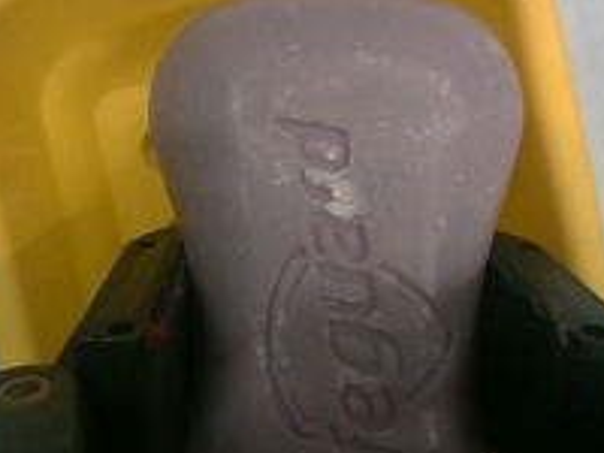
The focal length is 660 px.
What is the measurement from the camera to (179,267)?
89 millimetres

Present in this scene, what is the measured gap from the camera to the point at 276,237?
79mm

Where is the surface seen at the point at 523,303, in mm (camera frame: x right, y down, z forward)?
(26, 9, 79)

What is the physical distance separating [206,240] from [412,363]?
0.097 ft

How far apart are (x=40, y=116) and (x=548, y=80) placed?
0.258 ft

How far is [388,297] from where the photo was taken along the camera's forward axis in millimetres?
79

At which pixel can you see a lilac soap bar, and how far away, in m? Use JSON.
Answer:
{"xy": [330, 276], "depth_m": 0.079}

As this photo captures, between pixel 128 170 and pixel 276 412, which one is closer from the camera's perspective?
pixel 276 412

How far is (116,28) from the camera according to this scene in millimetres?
109

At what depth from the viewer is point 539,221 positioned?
0.093 metres

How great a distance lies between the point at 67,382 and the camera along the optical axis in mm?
68

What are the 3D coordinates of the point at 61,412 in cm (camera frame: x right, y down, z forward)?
(-2.4, 1.9, 6.4)

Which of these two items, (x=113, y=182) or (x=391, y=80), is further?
(x=113, y=182)

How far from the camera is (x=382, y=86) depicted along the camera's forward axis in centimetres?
8.0

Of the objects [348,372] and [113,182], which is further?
[113,182]

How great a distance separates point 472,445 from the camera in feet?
0.274

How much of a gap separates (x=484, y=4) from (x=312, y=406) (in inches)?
2.61

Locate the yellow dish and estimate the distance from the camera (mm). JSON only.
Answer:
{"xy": [37, 95], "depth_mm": 106}
